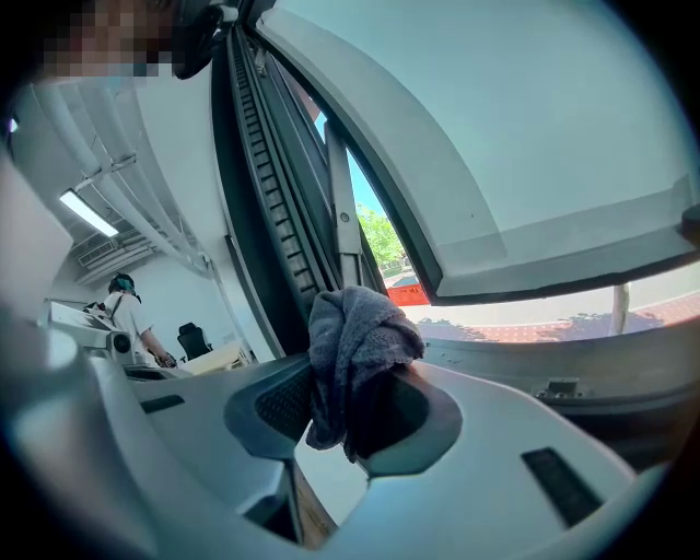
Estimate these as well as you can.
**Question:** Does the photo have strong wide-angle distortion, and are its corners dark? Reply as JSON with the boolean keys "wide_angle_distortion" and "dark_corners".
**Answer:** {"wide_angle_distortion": true, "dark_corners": true}

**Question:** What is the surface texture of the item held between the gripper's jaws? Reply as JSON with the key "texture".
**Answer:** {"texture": "soft and fuzzy, with folds"}

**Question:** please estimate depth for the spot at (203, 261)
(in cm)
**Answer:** 259.2 cm.

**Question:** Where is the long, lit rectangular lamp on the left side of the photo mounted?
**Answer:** Up at the ceiling

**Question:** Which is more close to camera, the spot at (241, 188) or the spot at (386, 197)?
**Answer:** The spot at (241, 188).

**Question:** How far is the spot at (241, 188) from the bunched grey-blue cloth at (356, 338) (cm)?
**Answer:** 16.7 cm.

